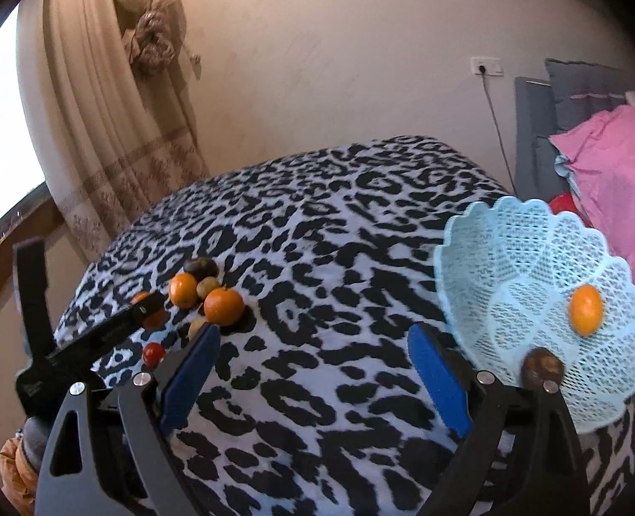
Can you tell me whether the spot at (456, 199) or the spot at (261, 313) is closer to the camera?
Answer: the spot at (261, 313)
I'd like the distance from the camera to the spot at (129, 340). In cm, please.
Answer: about 24.5 cm
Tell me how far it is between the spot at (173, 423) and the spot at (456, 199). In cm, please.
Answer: about 35.8 cm
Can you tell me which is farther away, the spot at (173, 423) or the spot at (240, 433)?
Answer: the spot at (240, 433)
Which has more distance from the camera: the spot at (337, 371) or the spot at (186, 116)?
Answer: the spot at (186, 116)
